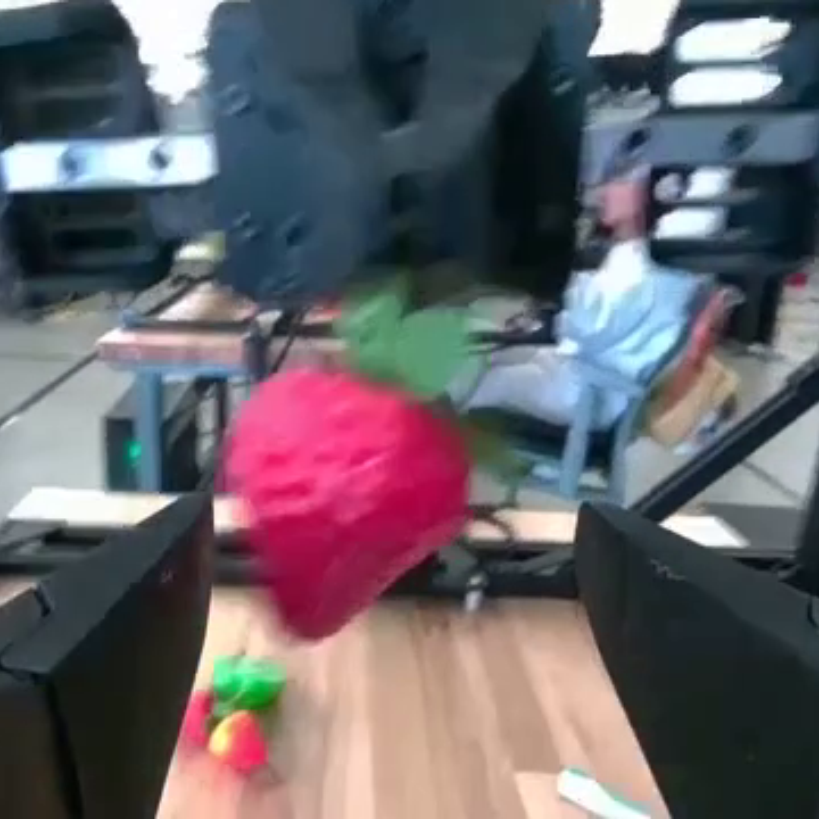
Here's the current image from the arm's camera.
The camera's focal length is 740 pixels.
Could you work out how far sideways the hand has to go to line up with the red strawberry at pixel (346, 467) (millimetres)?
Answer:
8 mm to the left
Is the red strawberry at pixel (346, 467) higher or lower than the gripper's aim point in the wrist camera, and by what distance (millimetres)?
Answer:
20 mm up
